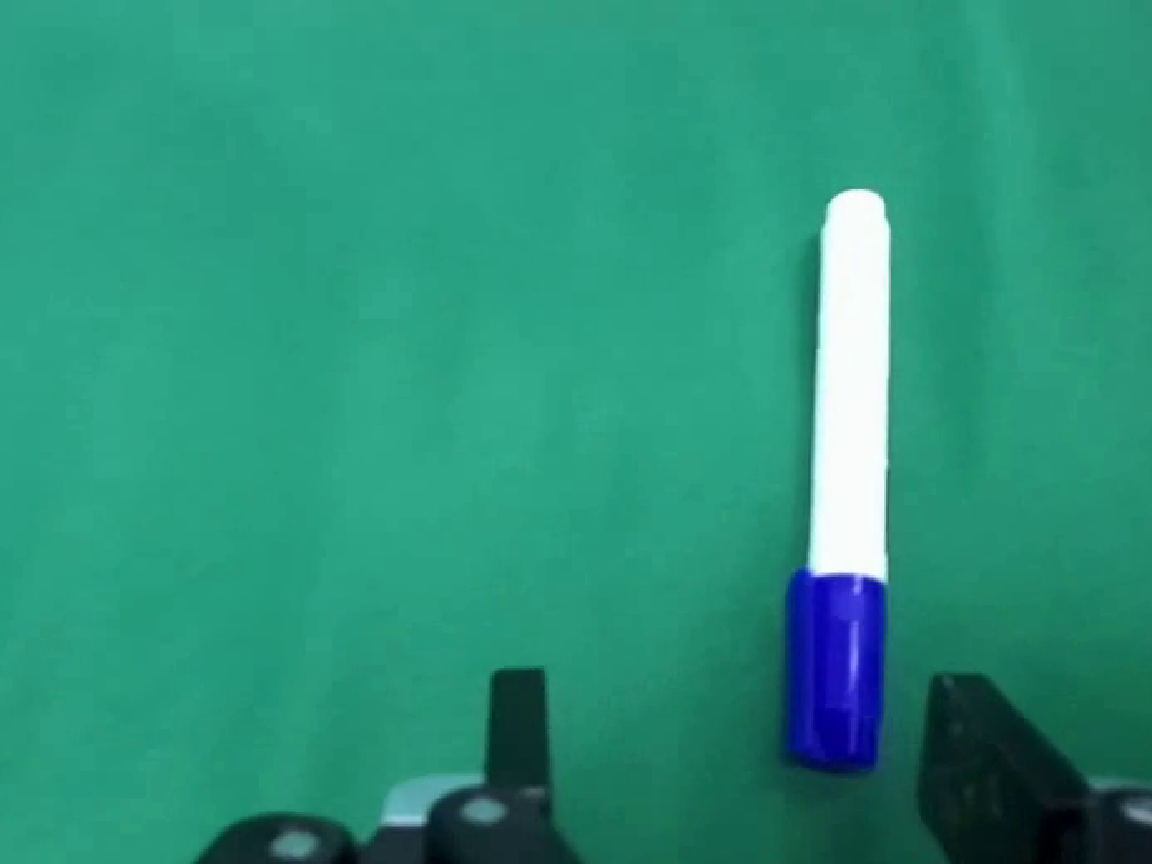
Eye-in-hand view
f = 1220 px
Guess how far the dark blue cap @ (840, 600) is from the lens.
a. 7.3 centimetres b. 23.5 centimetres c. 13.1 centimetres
b

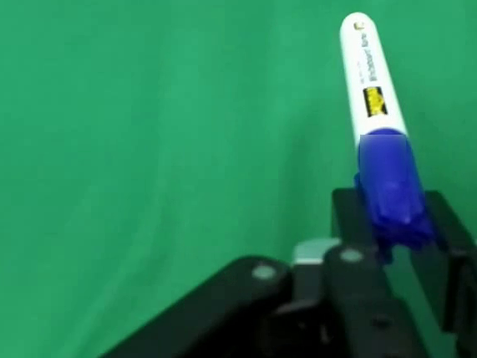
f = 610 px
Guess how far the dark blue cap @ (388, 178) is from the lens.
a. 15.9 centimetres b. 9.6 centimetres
a

